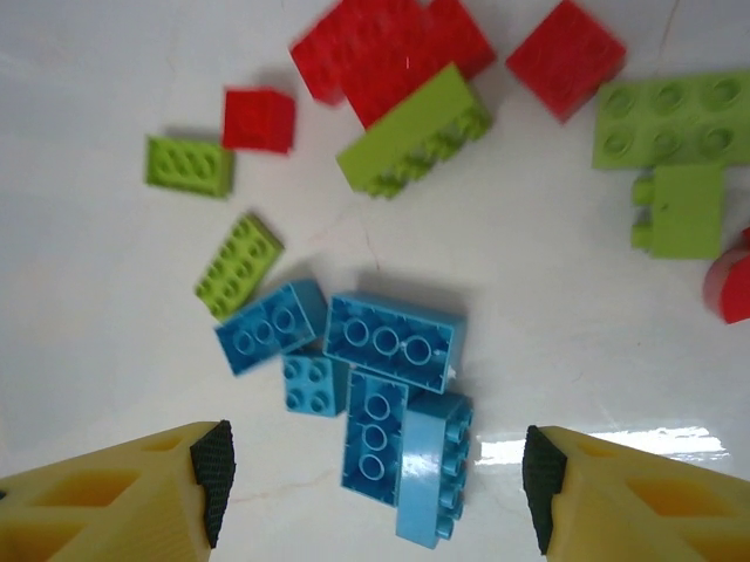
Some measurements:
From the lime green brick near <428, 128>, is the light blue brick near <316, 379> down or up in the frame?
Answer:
down
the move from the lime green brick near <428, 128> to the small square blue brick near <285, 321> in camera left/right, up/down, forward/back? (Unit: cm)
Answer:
left: 6.9, down: 8.4, forward: 6.1
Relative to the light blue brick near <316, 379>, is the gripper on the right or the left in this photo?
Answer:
right
